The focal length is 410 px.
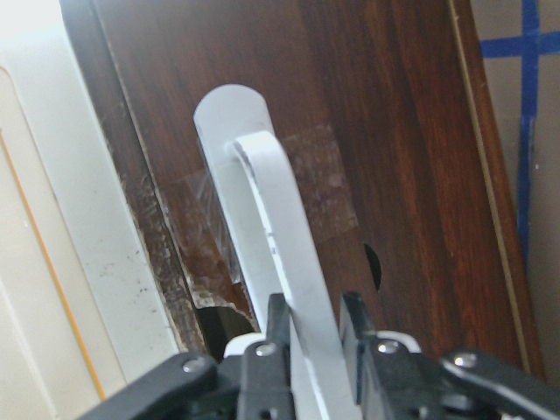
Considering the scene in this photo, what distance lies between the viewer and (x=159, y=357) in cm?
19.7

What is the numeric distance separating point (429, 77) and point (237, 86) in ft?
0.394

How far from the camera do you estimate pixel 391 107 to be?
0.720 feet

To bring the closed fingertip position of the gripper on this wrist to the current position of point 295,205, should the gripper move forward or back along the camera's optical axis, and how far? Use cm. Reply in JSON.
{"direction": "back", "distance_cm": 1.9}

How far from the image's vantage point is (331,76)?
0.687 ft

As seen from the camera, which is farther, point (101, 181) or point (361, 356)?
point (101, 181)

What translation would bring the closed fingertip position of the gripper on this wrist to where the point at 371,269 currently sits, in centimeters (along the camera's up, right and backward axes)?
(0.5, 3.4, -6.2)

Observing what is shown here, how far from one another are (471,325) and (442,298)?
27mm

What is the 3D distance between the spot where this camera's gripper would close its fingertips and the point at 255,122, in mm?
76

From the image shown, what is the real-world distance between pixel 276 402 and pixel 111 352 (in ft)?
0.457

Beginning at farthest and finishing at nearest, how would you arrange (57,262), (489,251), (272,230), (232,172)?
(489,251) > (57,262) > (232,172) > (272,230)

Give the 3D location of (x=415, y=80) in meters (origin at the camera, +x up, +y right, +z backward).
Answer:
(0.069, 0.069, -0.222)

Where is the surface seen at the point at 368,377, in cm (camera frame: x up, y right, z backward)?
(-4.4, 2.1, -10.6)

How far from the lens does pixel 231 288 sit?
0.638 ft

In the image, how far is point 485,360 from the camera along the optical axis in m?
0.103

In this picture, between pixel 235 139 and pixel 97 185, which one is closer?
pixel 235 139

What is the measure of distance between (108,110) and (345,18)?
12.4 cm

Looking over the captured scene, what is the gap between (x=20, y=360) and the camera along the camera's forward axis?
0.595 feet

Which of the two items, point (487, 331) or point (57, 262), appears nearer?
point (57, 262)

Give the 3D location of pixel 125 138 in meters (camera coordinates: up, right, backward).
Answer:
(0.031, -0.072, -0.184)

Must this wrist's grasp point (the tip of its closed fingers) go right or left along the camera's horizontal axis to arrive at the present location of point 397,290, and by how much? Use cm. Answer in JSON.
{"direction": "right", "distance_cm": 5.0}

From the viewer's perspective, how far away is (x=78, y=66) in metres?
0.178

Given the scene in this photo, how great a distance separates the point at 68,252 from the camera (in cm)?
18.3

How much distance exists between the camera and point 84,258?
0.608ft

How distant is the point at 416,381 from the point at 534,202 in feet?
0.617

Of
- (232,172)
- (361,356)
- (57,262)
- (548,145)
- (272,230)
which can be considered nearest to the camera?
(361,356)

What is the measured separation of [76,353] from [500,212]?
0.239 metres
